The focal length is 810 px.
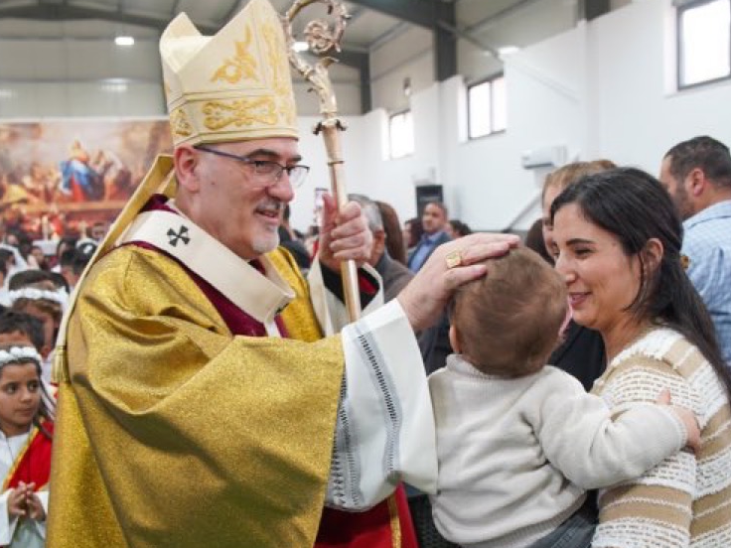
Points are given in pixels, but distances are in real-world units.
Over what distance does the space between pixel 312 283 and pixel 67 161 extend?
17252 mm

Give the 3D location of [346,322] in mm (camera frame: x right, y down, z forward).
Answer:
(-48, 124, 2097)

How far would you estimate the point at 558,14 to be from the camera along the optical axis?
11.1m

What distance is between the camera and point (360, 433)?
4.37ft

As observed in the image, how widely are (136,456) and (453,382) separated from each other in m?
0.52

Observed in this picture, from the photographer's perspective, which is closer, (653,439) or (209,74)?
(653,439)

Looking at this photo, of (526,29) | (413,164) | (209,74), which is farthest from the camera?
(413,164)

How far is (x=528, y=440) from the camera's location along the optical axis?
4.23 ft

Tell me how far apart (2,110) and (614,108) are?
13795 mm

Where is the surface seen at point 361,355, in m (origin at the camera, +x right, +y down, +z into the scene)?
(-0.01, 0.14, 1.35)

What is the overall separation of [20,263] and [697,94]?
28.6 feet

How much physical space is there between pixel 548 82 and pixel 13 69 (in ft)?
41.0

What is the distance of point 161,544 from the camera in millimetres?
1347

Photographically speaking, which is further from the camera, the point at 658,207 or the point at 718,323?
the point at 718,323

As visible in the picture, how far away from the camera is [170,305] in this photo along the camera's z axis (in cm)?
147

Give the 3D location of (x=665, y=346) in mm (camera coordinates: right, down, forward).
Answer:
(518, 126, 1351)

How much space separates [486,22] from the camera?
43.3 feet

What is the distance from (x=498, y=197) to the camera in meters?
13.3

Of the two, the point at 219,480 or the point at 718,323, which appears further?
the point at 718,323

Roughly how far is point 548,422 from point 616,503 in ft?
0.57

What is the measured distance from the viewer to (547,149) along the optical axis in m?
11.1

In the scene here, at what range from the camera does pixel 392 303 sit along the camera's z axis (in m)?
1.39

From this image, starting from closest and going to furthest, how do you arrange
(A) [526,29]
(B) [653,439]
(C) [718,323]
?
(B) [653,439], (C) [718,323], (A) [526,29]
